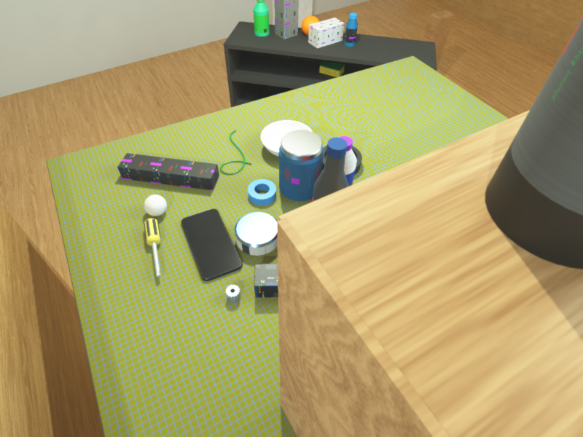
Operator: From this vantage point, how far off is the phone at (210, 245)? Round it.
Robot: Approximately 73 cm
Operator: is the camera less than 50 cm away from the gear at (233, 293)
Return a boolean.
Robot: False
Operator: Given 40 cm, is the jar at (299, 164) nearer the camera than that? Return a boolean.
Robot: False
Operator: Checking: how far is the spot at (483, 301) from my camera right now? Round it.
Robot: Approximately 21 cm
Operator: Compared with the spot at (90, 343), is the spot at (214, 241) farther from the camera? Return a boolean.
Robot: True
